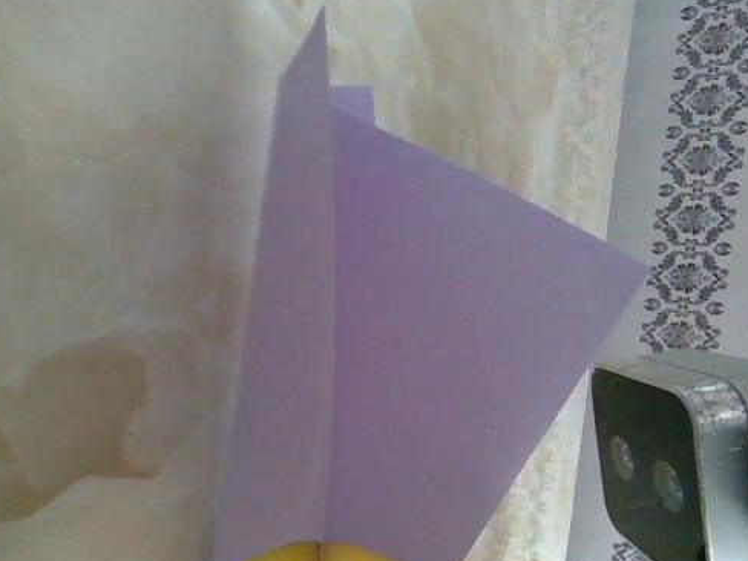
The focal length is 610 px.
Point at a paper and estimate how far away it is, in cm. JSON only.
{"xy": [433, 314], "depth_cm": 11.3}
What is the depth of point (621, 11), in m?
0.515
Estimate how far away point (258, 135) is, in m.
0.132
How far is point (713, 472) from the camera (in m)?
0.102
